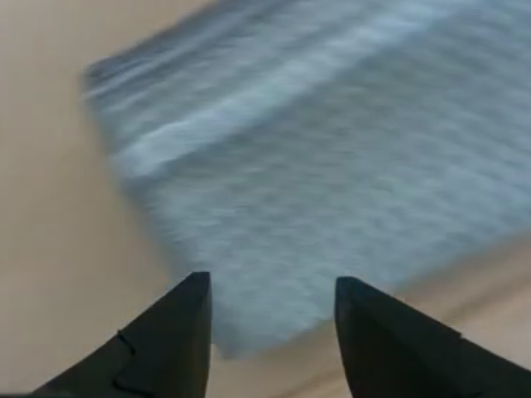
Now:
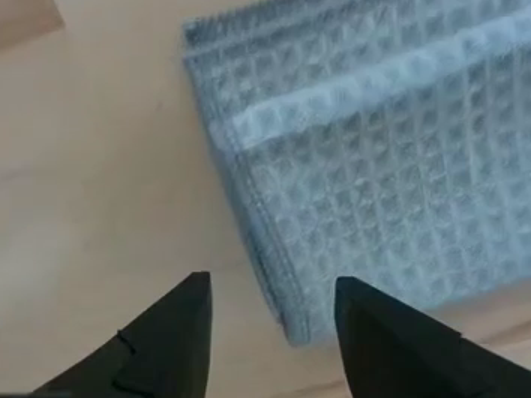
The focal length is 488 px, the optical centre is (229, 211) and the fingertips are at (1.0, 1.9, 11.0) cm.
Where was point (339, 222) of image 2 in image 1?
[248, 233]
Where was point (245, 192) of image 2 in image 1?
[151, 216]
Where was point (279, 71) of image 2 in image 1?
[175, 99]
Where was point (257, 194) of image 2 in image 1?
[161, 216]
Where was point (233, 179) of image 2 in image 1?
[140, 206]
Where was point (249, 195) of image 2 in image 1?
[155, 218]
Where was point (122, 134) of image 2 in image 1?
[40, 180]
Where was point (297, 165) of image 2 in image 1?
[197, 184]
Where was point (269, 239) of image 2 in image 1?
[185, 261]
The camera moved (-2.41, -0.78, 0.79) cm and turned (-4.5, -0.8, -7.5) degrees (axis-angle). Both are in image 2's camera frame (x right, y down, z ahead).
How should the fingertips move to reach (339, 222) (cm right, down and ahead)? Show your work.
In image 1: (248, 233)
Lens distortion: small
Without the rotation = (248, 233) rotated by (4.5, 0.8, 7.5) degrees = (254, 198)
Parallax in x = 254 − 339 = -85 px
Pixels from centre = 254 − 229 = 25 px
Depth = (focal length × move right − pixels from centre × move ahead) / parallax = (488 × (-2.41) − 25 × 0.79) / (-85) = (-1176.08 − 19.75) / (-85) = -1195.83 / (-85) = 14.1 cm
Right of the camera = (x − centre x) × depth / focal length = (339 − 229) × 14.1 / 488 = 3.2 cm
Down from the camera = (y − centre y) × depth / focal length = (222 − 211) × 14.1 / 488 = 0.3 cm
From the fingertips = (right, down, depth) − fingertips = (3.2, 0.3, 14.1) − (1.0, 1.9, 11.0) = (2.2, -1.6, 3.1) cm
Between the fingers? no
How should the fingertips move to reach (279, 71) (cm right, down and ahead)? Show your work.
In image 1: (175, 99)
Lens distortion: small
Without the rotation = (175, 99) rotated by (4.5, 0.8, 7.5) degrees = (199, 52)
Parallax in x = 199 − 279 = -80 px
Pixels from centre = 199 − 229 = -30 px
Depth = (focal length × move right − pixels from centre × move ahead) / parallax = (488 × (-2.41) − (-30) × 0.79) / (-80) = (-1176.08 − (-23.7)) / (-80) = -1152.38 / (-80) = 14.4 cm
Right of the camera = (x − centre x) × depth / focal length = (279 − 229) × 14.4 / 488 = 1.5 cm
Down from the camera = (y − centre y) × depth / focal length = (71 − 211) × 14.4 / 488 = -4.1 cm
From the fingertips = (right, down, depth) − fingertips = (1.5, -4.1, 14.4) − (1.0, 1.9, 11.0) = (0.5, -6.0, 3.4) cm
Between the fingers? no
